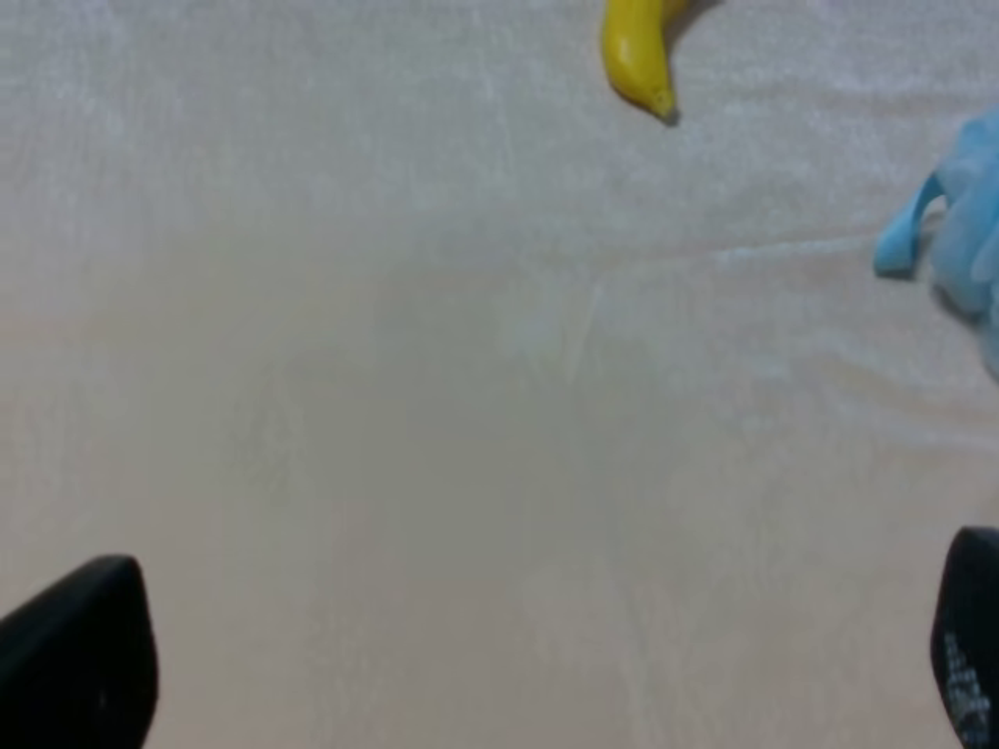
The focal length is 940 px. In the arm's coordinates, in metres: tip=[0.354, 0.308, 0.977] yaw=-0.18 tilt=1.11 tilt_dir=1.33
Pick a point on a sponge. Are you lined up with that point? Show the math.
Sponge: at (956, 234)
Spot straight below the gripper: below the picture
Error right in the picture ≈ 0.224 m
Error up in the picture ≈ 0.278 m
Picture right, in the arm's axes = (cos(yaw), sin(yaw)) = (cos(-0.18), sin(-0.18)) = (0.984, -0.179)
Picture up, in the arm's axes = (-sin(yaw), cos(yaw)) = (0.179, 0.984)
Move = error right × picture right + error up × picture up = 0.224 × (0.984, -0.179) + 0.278 × (0.179, 0.984) = (0.270, 0.233) m
Goal = tip + move = (0.354, 0.308) + (0.270, 0.233) = (0.624, 0.541) m
Length of the move = √(0.270² + 0.233²) = 0.357 m
Lined up (within 0.02 m)? 0.357 ≥ 0.02, so no
